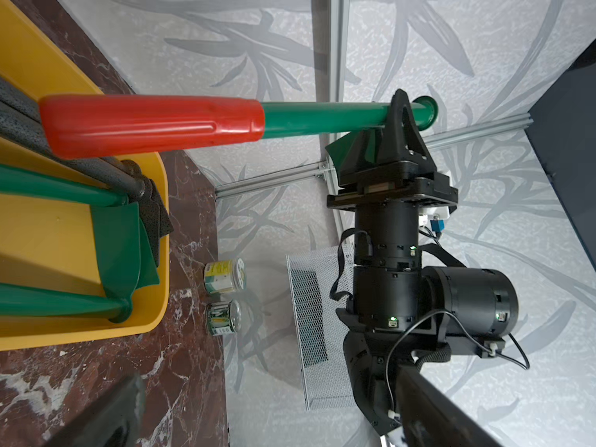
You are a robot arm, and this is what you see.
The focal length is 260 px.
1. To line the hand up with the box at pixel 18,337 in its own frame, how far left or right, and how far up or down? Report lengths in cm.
Left: 17.2 cm and down: 5.2 cm.
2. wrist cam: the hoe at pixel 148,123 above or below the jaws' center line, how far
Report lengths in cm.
Up: 7.5 cm.
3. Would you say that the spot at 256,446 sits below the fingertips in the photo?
Yes.
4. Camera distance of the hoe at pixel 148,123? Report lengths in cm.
12.9 cm.
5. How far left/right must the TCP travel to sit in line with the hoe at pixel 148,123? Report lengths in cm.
Left: 6.0 cm.
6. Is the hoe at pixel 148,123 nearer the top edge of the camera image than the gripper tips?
Yes.
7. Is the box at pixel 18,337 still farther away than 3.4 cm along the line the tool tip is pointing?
Yes.
